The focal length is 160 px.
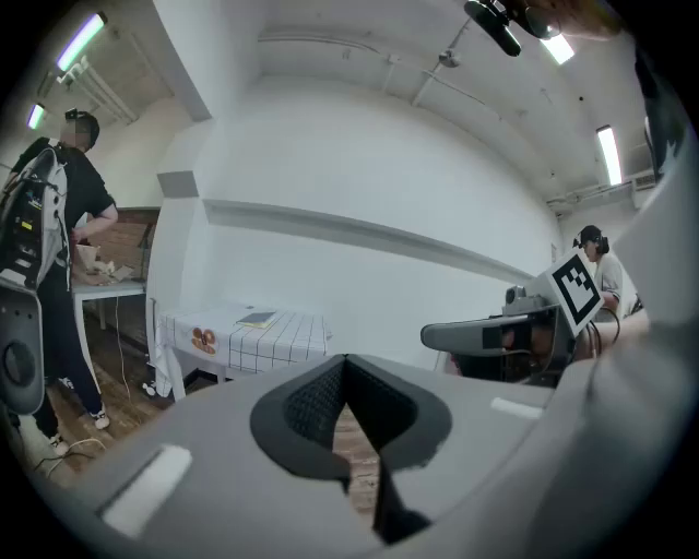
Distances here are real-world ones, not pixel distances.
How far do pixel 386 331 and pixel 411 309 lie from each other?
11.56 inches

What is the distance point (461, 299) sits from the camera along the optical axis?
58.88 inches

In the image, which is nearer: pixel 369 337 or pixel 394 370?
pixel 394 370

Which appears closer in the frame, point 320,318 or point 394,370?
point 394,370

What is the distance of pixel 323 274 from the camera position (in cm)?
123.9

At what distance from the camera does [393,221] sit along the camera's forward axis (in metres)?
1.178

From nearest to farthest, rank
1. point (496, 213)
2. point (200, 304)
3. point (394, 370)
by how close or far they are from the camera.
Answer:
point (394, 370) → point (200, 304) → point (496, 213)

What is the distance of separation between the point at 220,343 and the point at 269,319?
1.074 ft

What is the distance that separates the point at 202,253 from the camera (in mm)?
1034

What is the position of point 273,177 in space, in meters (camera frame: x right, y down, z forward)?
(-0.537, -0.718, 1.011)

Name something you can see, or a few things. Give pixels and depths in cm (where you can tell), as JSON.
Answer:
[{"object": "notebook", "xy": [258, 318], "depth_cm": 83.9}, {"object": "person", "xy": [85, 188]}]

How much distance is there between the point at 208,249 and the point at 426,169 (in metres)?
1.967

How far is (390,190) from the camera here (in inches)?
46.22

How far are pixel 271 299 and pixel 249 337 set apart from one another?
0.613 meters

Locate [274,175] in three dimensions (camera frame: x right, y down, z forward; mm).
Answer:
(-531, -736, 1012)

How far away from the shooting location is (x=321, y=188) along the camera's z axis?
107.6cm

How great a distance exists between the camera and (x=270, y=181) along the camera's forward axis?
1007 mm

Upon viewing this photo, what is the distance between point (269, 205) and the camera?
103.5 centimetres
